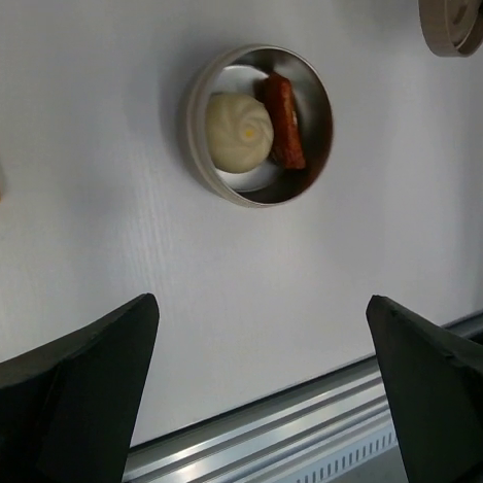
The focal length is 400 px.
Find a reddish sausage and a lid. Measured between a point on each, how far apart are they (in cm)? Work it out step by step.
Reddish sausage: pixel (286, 123), depth ≈ 30.5 cm
Lid: pixel (451, 25), depth ≈ 29.8 cm
Difference in the image plane ≈ 14.3 cm
Depth difference = 30.5 - 29.8 = 0.7 cm
Total distance = √(difference in the image plane² + depth difference²) = √(14.3² + 0.7²) = 14.3 cm
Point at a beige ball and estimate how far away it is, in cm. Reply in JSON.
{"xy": [239, 128], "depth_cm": 28.5}
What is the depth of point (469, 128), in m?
0.46
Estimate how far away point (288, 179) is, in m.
0.34
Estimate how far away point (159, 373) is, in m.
0.34
